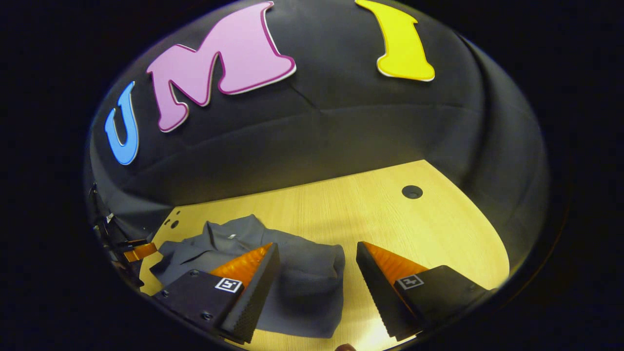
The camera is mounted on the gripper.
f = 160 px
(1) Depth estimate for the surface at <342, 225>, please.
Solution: About 30.2 cm from the camera.
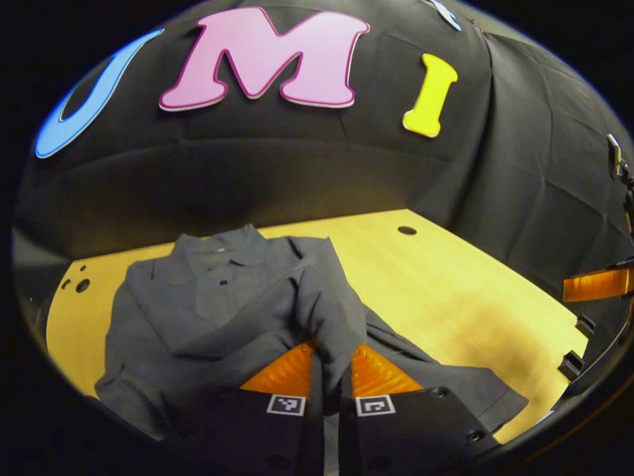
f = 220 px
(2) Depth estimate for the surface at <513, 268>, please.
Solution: About 53.9 cm from the camera.
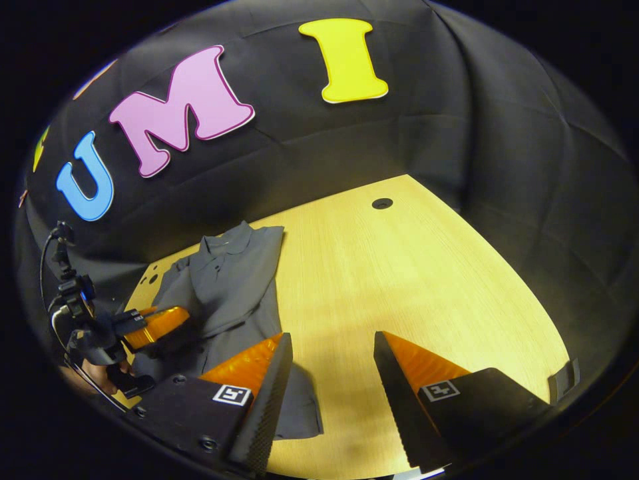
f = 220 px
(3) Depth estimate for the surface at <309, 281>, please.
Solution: About 38.2 cm from the camera.
